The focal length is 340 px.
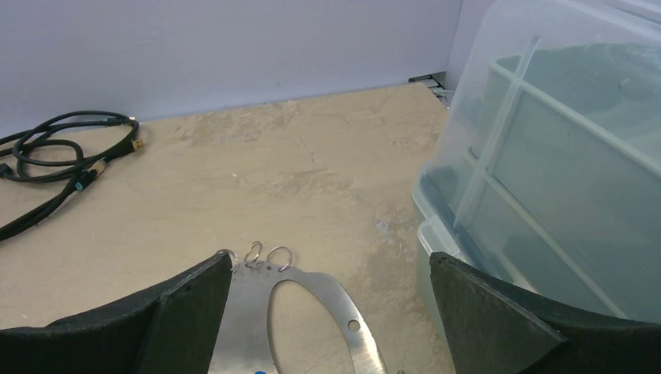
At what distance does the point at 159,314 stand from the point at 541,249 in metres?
0.127

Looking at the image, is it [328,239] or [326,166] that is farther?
[326,166]

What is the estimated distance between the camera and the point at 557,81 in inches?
4.24

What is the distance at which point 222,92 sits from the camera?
50.4cm

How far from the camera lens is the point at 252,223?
0.327m

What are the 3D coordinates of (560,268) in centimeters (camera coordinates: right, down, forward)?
(8.0, 2.9, 11.7)

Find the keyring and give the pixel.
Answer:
(234, 318)

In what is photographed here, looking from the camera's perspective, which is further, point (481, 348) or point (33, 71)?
point (33, 71)

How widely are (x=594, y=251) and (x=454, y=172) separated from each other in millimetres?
76

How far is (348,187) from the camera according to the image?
359mm

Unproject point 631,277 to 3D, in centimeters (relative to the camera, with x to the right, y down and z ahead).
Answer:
(8.6, 2.6, 9.5)

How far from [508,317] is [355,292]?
0.647ft

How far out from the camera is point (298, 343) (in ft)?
0.796

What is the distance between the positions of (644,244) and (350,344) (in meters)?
0.192

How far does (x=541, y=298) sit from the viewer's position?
0.089 m

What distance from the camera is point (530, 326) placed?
0.239 ft

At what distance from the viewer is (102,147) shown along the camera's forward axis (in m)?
0.422

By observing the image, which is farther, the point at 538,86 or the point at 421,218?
the point at 421,218
